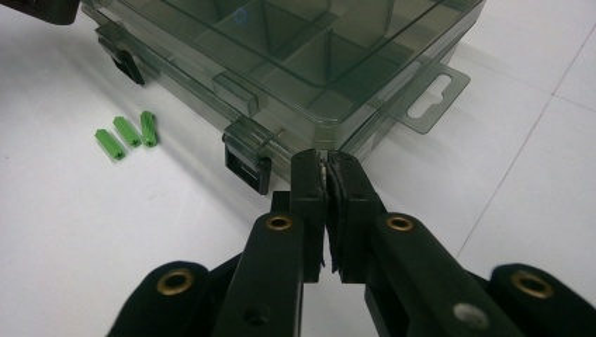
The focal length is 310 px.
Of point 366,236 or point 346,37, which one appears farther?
point 346,37

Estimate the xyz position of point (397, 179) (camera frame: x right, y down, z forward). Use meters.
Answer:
(0.050, 0.005, 0.153)

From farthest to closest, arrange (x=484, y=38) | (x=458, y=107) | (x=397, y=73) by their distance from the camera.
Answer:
(x=484, y=38) → (x=458, y=107) → (x=397, y=73)

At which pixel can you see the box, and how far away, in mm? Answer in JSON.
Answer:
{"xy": [295, 55], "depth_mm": 145}

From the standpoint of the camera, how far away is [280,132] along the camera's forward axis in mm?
125

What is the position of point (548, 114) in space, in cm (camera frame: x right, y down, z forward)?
(13.9, -3.0, 16.8)

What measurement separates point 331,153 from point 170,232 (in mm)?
93

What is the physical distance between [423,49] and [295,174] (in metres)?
0.092

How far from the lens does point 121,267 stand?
139 mm

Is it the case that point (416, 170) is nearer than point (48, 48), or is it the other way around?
point (416, 170)

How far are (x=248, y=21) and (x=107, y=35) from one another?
81 millimetres

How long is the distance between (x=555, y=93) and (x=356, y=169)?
16.3cm

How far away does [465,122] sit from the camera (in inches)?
6.62

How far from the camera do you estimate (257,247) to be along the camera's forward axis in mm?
63

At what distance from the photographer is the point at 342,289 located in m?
0.128

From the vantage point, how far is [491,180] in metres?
0.150

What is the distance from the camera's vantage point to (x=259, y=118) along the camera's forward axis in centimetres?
12.9

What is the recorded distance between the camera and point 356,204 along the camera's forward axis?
75 mm
